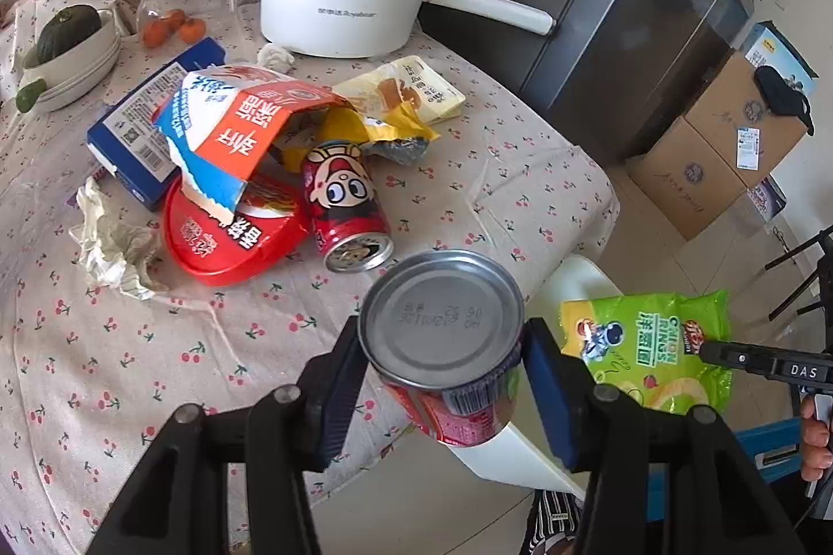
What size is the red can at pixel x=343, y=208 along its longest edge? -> My estimate is 9.4 centimetres.
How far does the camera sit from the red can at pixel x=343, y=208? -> I'd say 21.4 centimetres.
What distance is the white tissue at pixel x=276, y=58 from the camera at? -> Close to 32.5 centimetres.
